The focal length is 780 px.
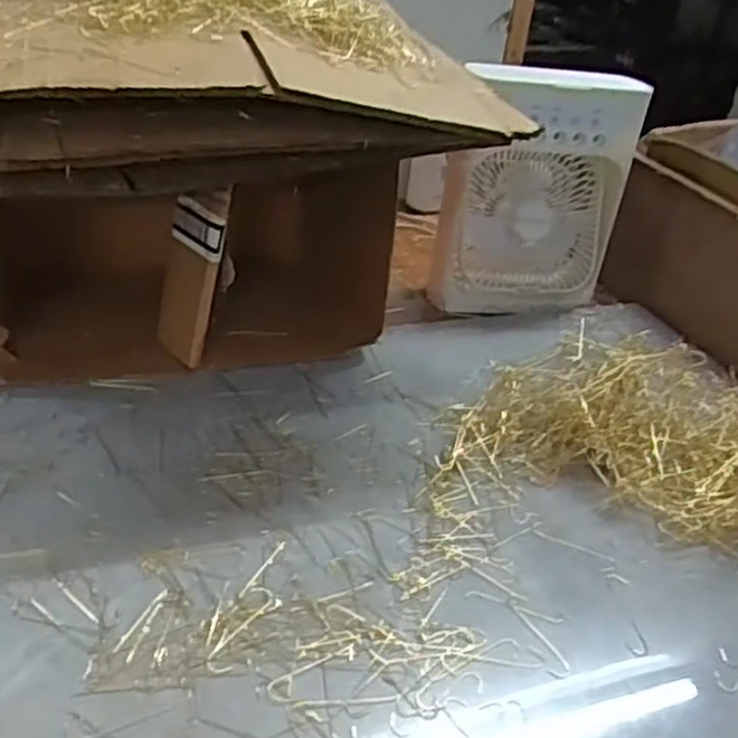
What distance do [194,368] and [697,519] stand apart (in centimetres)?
43.2

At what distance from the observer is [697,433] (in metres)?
0.640

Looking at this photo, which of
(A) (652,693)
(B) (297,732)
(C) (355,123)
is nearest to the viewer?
(B) (297,732)

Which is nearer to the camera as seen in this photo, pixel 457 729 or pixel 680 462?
pixel 457 729

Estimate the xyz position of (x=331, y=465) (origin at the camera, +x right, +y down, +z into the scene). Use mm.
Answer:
(-29, 75, 607)

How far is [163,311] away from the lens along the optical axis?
0.706m

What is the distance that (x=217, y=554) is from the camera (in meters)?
0.520

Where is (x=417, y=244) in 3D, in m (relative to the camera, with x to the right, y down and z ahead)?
(0.067, -0.172, 1.077)

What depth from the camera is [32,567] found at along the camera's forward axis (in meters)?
0.492

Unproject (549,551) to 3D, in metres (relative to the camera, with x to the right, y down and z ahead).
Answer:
(0.129, 0.131, 0.557)

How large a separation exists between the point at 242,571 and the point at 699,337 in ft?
1.959

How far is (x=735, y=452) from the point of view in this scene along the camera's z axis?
0.620 meters

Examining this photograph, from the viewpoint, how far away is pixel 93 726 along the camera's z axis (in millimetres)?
407

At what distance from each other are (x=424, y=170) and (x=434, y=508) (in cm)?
70.7

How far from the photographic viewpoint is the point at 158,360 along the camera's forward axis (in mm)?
706

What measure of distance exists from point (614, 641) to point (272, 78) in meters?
0.412

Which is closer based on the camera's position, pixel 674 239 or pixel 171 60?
pixel 171 60

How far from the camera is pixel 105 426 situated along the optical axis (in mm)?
615

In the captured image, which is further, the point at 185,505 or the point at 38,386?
the point at 38,386

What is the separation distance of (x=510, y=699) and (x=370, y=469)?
210mm

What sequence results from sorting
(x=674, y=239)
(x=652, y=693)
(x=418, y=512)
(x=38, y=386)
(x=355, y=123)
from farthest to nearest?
1. (x=674, y=239)
2. (x=38, y=386)
3. (x=418, y=512)
4. (x=355, y=123)
5. (x=652, y=693)

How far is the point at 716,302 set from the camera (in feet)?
2.697

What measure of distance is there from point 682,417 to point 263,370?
0.365 meters
